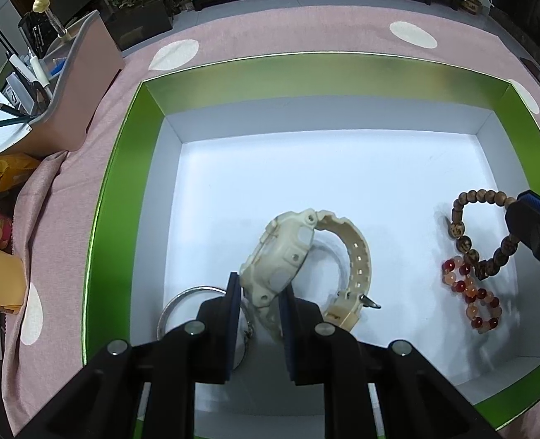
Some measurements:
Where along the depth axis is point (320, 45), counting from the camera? The depth is 23.2 centimeters.
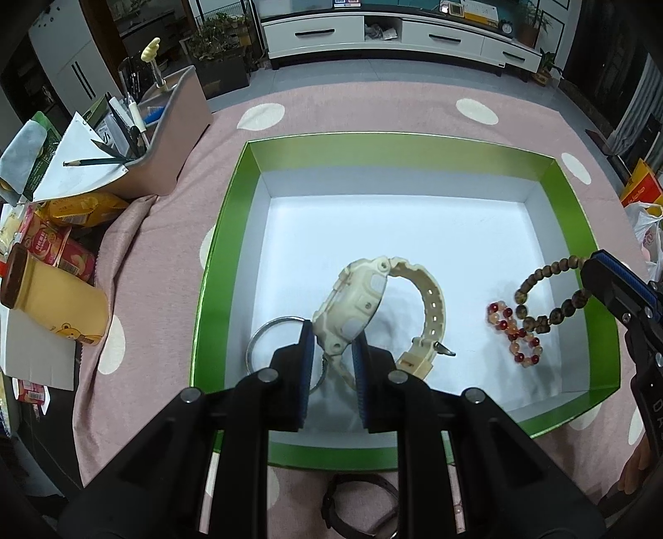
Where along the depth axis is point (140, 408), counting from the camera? The depth is 15.7 centimeters.
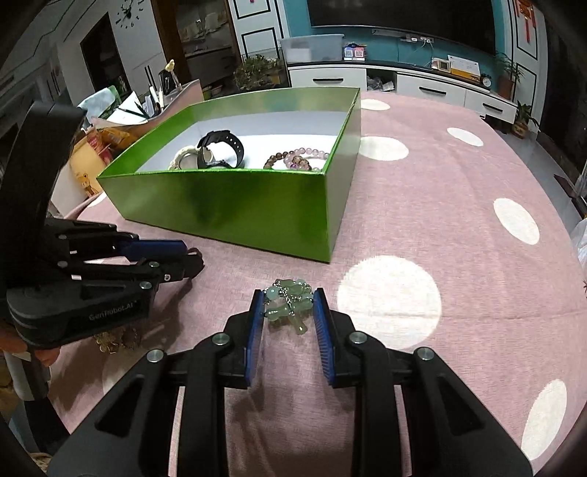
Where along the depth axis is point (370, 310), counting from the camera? The depth is 12.9 centimeters.
